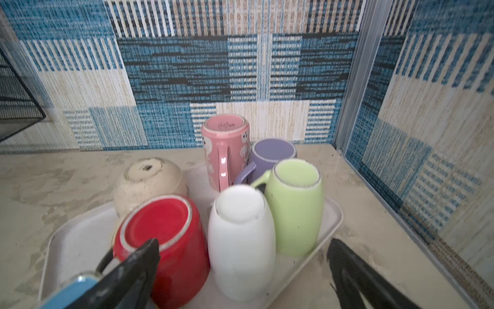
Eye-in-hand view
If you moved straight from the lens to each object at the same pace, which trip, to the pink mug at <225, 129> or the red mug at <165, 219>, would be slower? The pink mug.
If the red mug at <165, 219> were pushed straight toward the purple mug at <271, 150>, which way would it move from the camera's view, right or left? Right.
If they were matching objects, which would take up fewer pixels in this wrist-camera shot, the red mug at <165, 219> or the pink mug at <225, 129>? The pink mug.
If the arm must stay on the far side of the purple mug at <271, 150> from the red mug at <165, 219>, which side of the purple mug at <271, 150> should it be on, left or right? Right.
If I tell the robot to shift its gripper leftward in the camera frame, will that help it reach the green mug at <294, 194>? No.
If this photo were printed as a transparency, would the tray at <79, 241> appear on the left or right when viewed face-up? Left.
